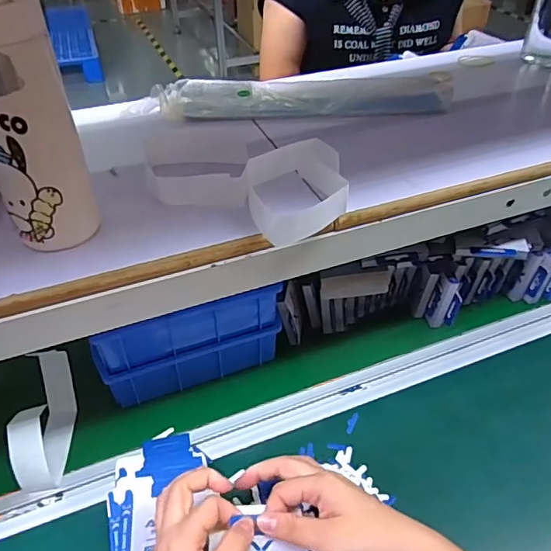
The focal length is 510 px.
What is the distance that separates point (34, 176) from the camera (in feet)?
1.133

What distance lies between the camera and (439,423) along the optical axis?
1.793ft

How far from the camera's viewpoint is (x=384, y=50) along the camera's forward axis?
3.329ft

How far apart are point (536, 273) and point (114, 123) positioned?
0.535 metres

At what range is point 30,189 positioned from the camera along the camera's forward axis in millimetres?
351

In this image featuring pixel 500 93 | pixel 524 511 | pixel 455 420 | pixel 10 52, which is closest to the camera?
pixel 10 52

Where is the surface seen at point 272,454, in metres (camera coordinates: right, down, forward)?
(-0.003, 0.182, 0.517)

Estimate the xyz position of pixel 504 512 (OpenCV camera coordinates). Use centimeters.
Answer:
(21.4, 22.2, 47.5)

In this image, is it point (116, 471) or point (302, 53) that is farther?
point (302, 53)

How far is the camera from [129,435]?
56.9 cm

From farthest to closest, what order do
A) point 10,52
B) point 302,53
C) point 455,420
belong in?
point 302,53 → point 455,420 → point 10,52

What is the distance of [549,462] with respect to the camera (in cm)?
52.2

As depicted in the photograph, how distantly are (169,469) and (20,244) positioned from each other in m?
0.250

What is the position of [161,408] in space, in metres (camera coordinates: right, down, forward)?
(-0.132, 0.154, 0.588)

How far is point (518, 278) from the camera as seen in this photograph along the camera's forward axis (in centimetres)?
65.1

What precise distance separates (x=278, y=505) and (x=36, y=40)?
0.369 m

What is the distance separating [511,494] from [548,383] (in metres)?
0.158

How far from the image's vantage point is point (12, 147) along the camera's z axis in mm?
328

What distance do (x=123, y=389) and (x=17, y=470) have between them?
0.117 meters

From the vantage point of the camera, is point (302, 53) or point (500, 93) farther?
point (302, 53)

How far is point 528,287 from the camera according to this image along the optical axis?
0.651m

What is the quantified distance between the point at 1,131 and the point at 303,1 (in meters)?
0.841
